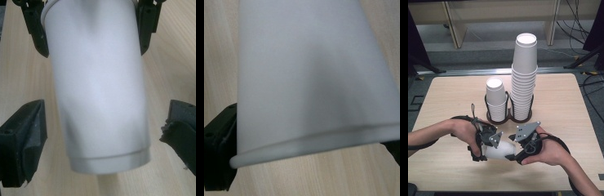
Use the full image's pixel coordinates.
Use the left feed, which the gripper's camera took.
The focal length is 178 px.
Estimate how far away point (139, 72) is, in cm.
11.2
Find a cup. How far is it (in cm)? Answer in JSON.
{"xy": [99, 82], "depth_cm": 10.0}
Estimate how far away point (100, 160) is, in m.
0.097
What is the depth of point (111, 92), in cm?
9.9
